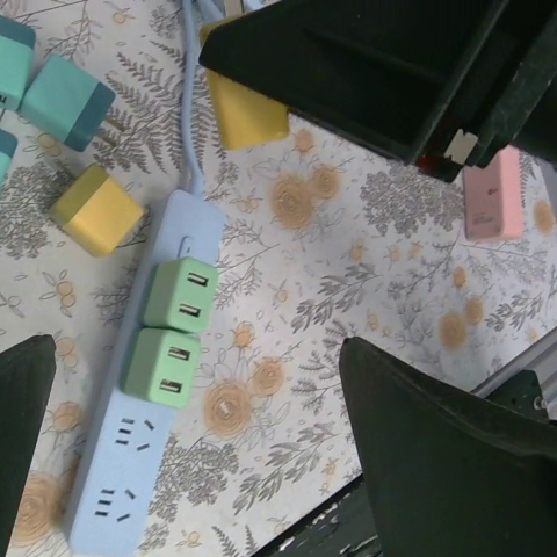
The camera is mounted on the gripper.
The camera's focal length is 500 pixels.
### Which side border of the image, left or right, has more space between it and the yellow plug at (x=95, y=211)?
right

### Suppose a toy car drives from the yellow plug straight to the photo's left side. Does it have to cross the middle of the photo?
no

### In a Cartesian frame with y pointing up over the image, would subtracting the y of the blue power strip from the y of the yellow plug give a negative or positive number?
positive

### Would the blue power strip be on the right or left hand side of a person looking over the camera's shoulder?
left

